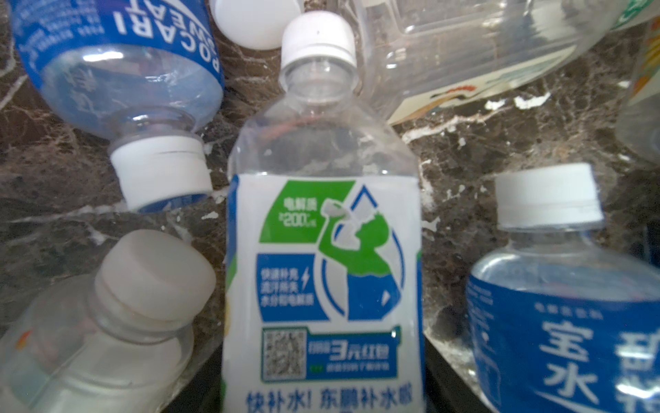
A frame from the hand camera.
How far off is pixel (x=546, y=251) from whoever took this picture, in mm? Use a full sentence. In this image, the depth of pixel (x=546, y=251) is roughly 87 mm.
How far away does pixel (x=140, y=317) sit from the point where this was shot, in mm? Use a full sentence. Along the camera's viewing axis, pixel (x=140, y=317) is 79 mm out.
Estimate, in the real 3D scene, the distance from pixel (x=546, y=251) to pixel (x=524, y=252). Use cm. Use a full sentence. The direct distance between pixel (x=546, y=251) and pixel (x=524, y=252) works out to 0.7 cm.
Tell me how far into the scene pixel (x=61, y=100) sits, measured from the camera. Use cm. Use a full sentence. The estimated depth of pixel (x=61, y=100) from the camera is 7.7 cm.
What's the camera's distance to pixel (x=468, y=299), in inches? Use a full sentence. The camera is separated from pixel (x=468, y=299) by 4.1 in.
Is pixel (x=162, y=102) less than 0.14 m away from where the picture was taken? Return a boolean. True
